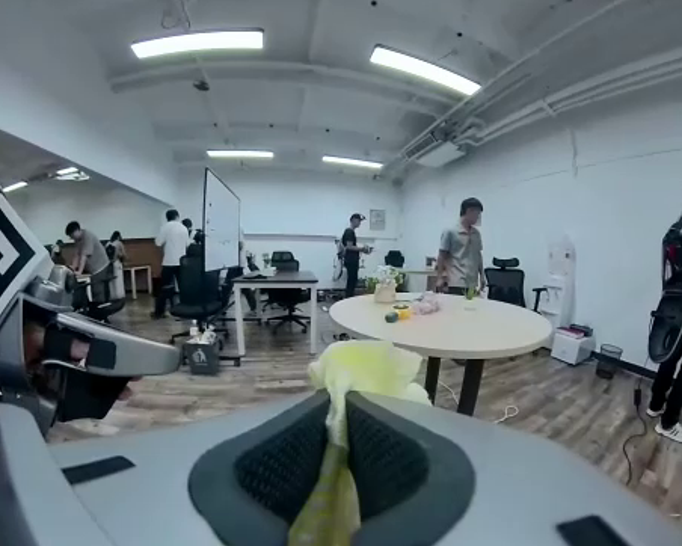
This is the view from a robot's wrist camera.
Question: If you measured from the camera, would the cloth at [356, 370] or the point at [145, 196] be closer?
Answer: cloth at [356, 370]

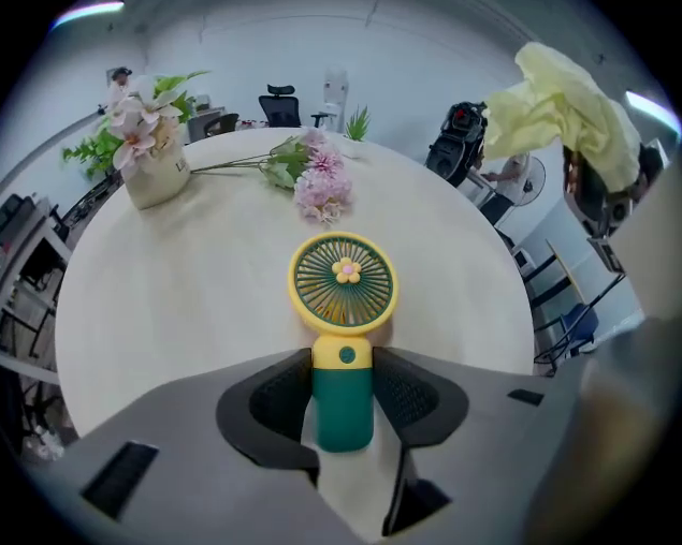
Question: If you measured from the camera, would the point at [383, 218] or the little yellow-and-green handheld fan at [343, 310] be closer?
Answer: little yellow-and-green handheld fan at [343, 310]

